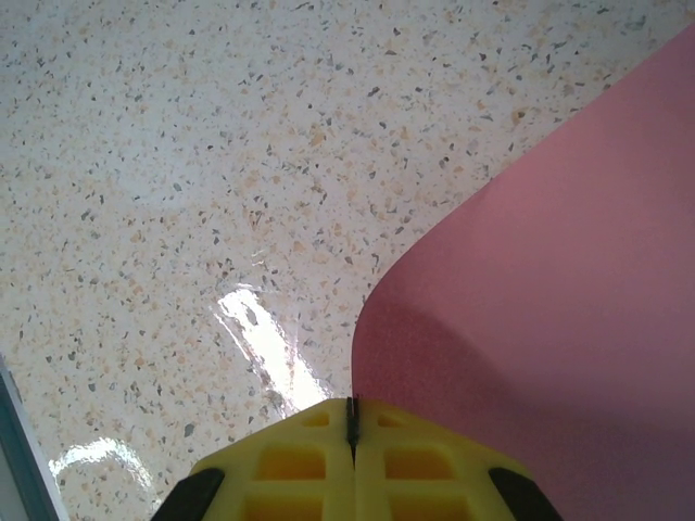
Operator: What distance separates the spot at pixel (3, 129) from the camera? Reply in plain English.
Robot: It's roughly 20.4 cm from the lens.
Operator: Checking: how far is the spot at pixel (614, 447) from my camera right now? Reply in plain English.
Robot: About 10.0 cm.
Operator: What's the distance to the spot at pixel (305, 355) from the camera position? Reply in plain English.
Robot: That's 13.8 cm.
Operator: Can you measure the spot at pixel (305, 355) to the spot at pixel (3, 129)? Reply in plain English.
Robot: Best guess: 19.3 cm.
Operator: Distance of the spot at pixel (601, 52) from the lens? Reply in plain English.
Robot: It's 12.1 cm away.
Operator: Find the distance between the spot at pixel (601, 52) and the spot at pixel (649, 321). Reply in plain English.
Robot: roughly 7.8 cm
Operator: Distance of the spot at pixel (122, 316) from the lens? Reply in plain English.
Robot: It's 16.5 cm away.
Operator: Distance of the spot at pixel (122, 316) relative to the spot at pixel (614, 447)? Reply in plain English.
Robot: About 16.6 cm, straight-line.
